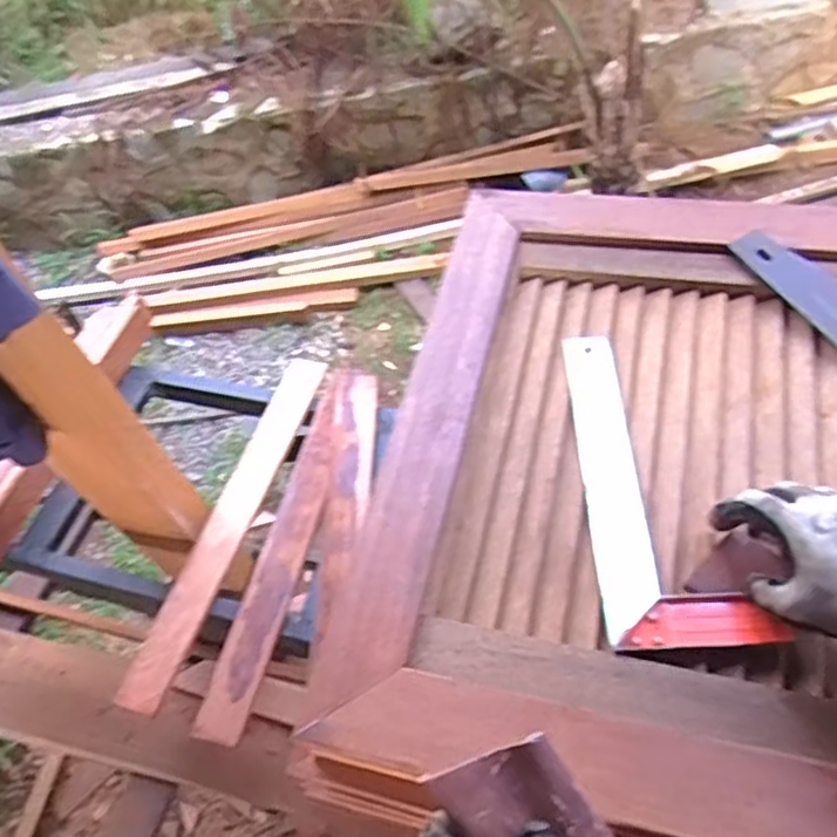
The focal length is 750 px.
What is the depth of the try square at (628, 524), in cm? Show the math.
Opposite edges: (564, 338), (758, 644)
Physical span ≈ 30.1 cm
Apparent span = sqrt((758 - 564)^2 + (644 - 338)^2) = 362 px
Distance = focal length * physical span / apparent span = 750 * 30.1 / 362 = 62.4 cm
